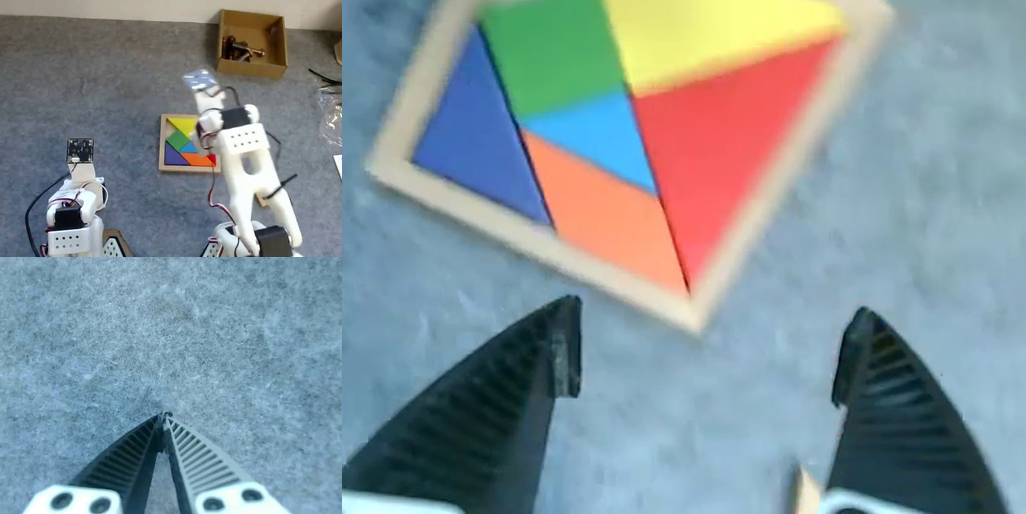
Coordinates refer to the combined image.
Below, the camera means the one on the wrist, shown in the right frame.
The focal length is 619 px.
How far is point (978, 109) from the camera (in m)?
0.199
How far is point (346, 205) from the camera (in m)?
0.203
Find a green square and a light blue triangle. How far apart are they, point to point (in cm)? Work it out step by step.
Green square: at (549, 48), depth ≈ 18.4 cm
Light blue triangle: at (590, 129), depth ≈ 18.9 cm
Gap across the image ≈ 2.6 cm
Depth gap = 18.9 - 18.4 = 0.5 cm
Straight-line distance = √(gap across the image² + depth gap²) = √(2.6² + 0.5²) = 2.6 cm
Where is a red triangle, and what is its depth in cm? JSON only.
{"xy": [720, 145], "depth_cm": 19.1}
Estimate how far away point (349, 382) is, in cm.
21.7
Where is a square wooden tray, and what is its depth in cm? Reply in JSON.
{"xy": [769, 200], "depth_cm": 19.6}
